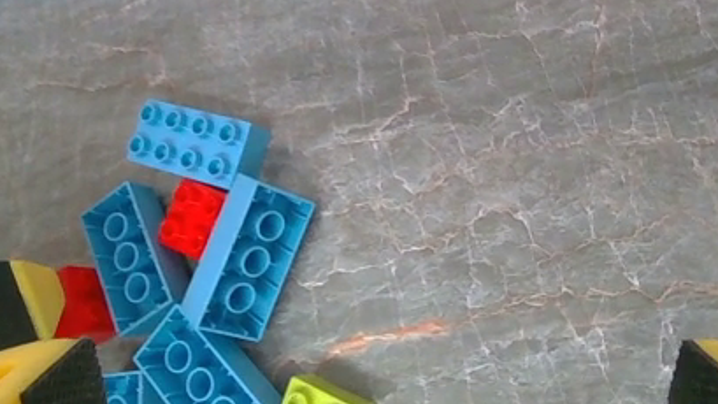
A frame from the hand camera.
Is the separation between the light blue lego at pixel 213,390 and the tool tip below 50 centimetres? Return JSON. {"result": true}
How much lateral travel brings the tool tip in line with the red lego at pixel 193,211 in centimetres? Return JSON. Count right as positive. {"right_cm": -8.6}
Measured only along the gripper's pointing direction, how far away from the fingertips is the red lego at pixel 193,211 in centimetres? Return JSON. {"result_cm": 19.0}
